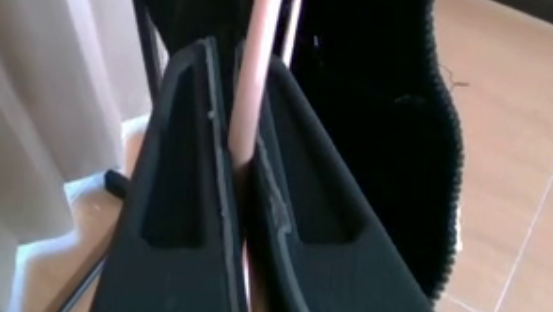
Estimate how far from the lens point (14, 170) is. That's 1.050 m.
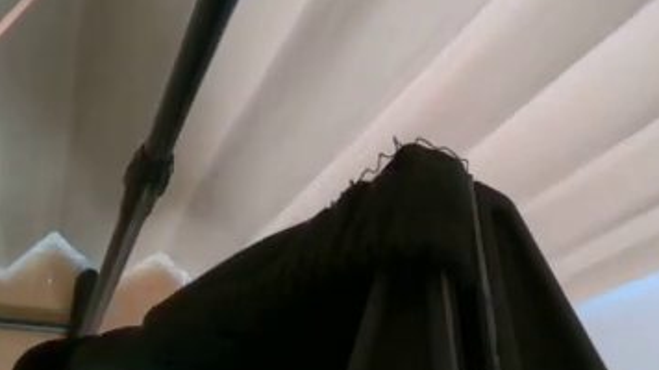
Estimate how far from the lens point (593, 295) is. That's 1.201 m.
